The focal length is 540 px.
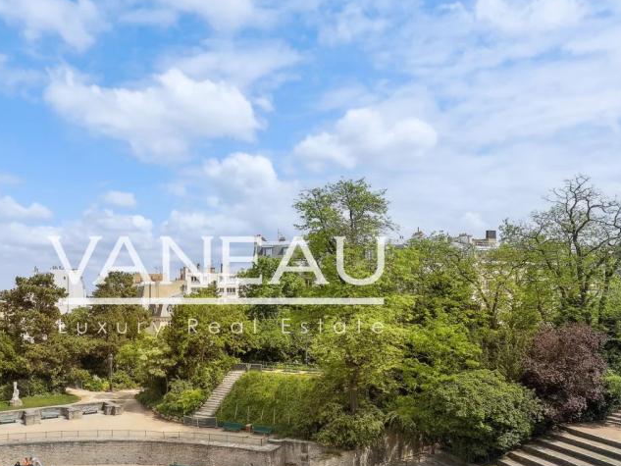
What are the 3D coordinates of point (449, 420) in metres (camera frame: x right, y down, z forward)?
(5.73, 7.99, 23.29)

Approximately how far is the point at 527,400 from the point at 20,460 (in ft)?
82.0

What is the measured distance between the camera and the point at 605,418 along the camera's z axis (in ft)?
86.9

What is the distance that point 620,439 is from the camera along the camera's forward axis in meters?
23.5

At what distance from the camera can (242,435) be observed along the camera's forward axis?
2959 centimetres

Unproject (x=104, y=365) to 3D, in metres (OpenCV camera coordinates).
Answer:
(-17.97, 11.60, 44.07)

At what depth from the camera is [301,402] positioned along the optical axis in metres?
31.2

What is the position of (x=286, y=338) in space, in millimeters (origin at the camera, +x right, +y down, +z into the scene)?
(-1867, 7962, 39645)

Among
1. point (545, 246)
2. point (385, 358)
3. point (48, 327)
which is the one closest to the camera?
point (385, 358)

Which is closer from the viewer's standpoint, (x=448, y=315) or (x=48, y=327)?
(x=448, y=315)

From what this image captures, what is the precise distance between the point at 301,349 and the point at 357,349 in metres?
15.1

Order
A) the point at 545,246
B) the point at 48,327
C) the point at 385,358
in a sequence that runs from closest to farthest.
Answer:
1. the point at 385,358
2. the point at 545,246
3. the point at 48,327

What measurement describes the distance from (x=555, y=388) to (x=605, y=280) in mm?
8774

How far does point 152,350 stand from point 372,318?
16.1 m

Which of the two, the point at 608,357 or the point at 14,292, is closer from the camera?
the point at 608,357

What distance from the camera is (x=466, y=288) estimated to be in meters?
29.5

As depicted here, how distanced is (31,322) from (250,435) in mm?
20650

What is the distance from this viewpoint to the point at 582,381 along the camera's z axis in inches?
979

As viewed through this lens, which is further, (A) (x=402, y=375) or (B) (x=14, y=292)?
(B) (x=14, y=292)

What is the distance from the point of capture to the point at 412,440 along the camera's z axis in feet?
93.7

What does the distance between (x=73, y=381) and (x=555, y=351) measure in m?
35.3

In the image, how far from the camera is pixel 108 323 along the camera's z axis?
140 ft

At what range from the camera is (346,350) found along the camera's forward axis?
2527 centimetres
